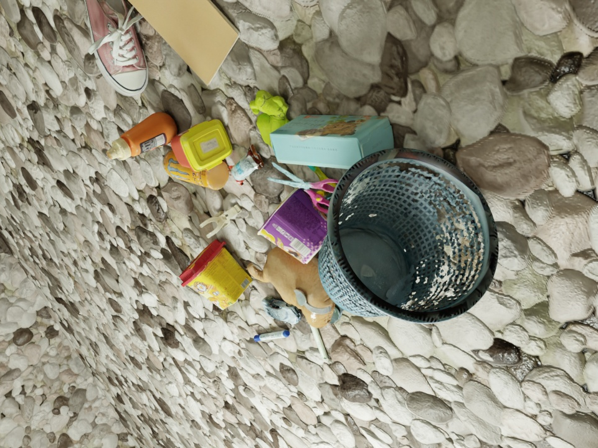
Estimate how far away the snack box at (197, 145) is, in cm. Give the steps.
Opposite edges: (176, 160), (227, 134)
True size ≈ 10.5 cm
Size in the image = √((227 - 176)² + (160 - 134)²) = 57 px
Focal length ≈ 570 px
Depth = focal length × true size / size in the image = 570 × 10.5 / 57 = 105.0 cm
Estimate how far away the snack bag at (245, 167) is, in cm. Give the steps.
Opposite edges: (232, 177), (259, 154)
True size ≈ 6.4 cm
Size in the image = √((259 - 232)² + (177 - 154)²) = 35 px
Depth = focal length × true size / size in the image = 570 × 6.4 / 35 = 104.2 cm
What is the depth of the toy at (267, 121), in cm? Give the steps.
Opposite edges: (269, 92), (269, 146)
True size ≈ 8.6 cm
Size in the image = 146 - 92 = 54 px
Depth = focal length × true size / size in the image = 570 × 8.6 / 54 = 90.8 cm
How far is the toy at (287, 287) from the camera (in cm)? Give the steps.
Opposite edges: (249, 263), (324, 326)
True size ≈ 18.6 cm
Size in the image = √((324 - 249)² + (326 - 263)²) = 98 px
Depth = focal length × true size / size in the image = 570 × 18.6 / 98 = 108.2 cm
